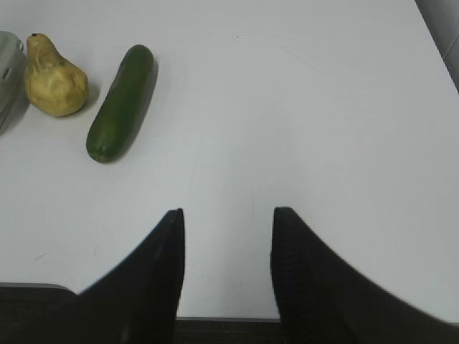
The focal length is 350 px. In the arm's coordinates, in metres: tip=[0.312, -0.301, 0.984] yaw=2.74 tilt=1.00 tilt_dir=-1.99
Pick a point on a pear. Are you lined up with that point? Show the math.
Pear: at (54, 78)
Spot straight below the gripper: (217, 325)
Gap right in the image ~ -0.180 m
Gap up in the image ~ 0.245 m
Image right, in the arm's axes = (cos(yaw), sin(yaw)) = (cos(2.74), sin(2.74)) = (-0.920, 0.391)
Image up, in the arm's axes = (-sin(yaw), cos(yaw)) = (-0.391, -0.920)
Move = gap right * image right + gap up * image up = -0.180 * (-0.920, 0.391) + 0.245 * (-0.391, -0.920) = (0.070, -0.296) m
Target = tip + move = (0.312, -0.301) + (0.070, -0.296) = (0.382, -0.597) m
Length of the move = sqrt(0.070**2 + (-0.296)**2) = 0.304 m
Lined up (within 0.02 m)? 0.304 >= 0.02, so no
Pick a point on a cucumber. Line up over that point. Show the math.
Cucumber: at (120, 102)
Spot straight below the gripper: (217, 325)
Gap right in the image ~ -0.108 m
Gap up in the image ~ 0.224 m
Image right, in the arm's axes = (cos(yaw), sin(yaw)) = (cos(2.74), sin(2.74)) = (-0.920, 0.391)
Image up, in the arm's axes = (-sin(yaw), cos(yaw)) = (-0.391, -0.920)
Move = gap right * image right + gap up * image up = -0.108 * (-0.920, 0.391) + 0.224 * (-0.391, -0.920) = (0.012, -0.248) m
Target = tip + move = (0.312, -0.301) + (0.012, -0.248) = (0.324, -0.549) m
Length of the move = sqrt(0.012**2 + (-0.248)**2) = 0.248 m
Lined up before the move (within 0.02 m)? 0.248 >= 0.02, so no
